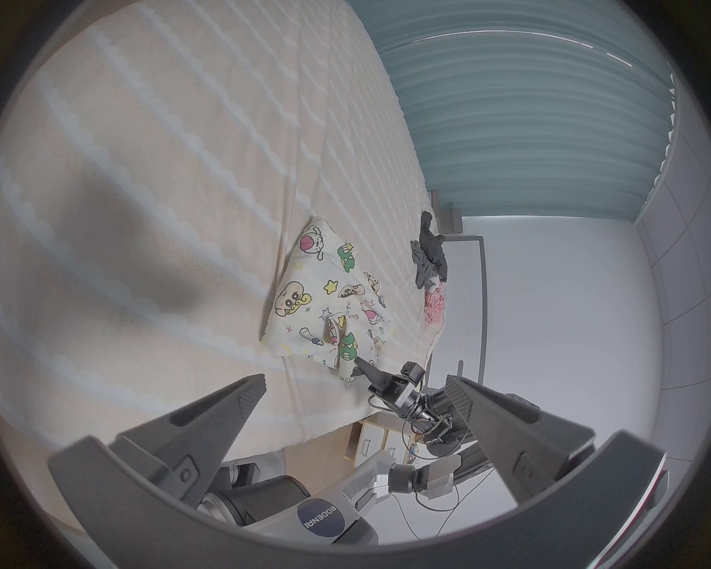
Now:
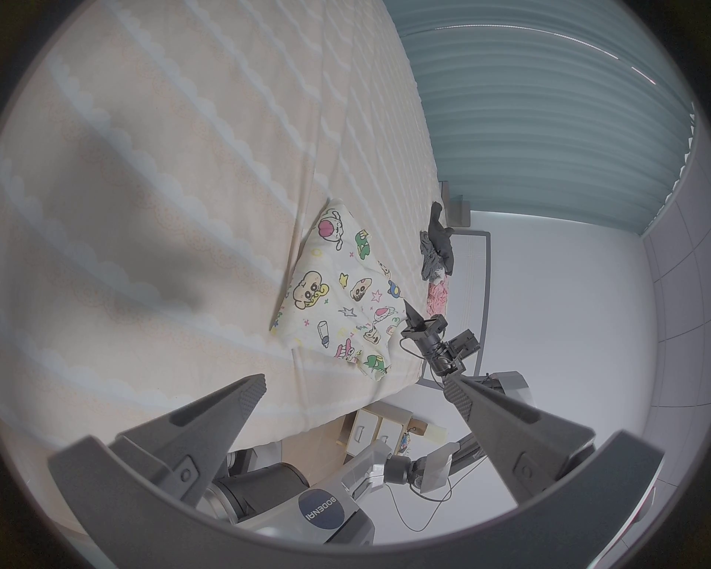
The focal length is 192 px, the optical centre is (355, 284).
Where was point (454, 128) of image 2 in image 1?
[439, 137]
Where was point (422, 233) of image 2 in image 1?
[413, 243]
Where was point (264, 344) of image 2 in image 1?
[256, 354]
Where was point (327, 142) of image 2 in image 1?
[307, 164]
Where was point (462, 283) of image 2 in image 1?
[459, 289]
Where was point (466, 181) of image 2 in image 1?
[455, 188]
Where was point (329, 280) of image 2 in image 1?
[311, 290]
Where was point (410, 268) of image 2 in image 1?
[403, 277]
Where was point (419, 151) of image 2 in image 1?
[404, 163]
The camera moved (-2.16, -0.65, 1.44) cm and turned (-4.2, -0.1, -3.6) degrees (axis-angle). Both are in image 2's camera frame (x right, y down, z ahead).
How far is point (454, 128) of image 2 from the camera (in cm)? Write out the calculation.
Same point in image 1: (439, 137)
Lens distortion: too large to triangulate
Depth by eye ≈ 107.2 cm
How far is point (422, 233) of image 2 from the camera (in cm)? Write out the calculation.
Same point in image 1: (413, 243)
Lens distortion: small
Corrected for the turn = (413, 243) rotated by (4.2, 0.1, 3.6) degrees = (417, 232)
Shift in x = 417 - 422 = -5 px, too small to triangulate
Depth by eye ≈ 82.6 cm
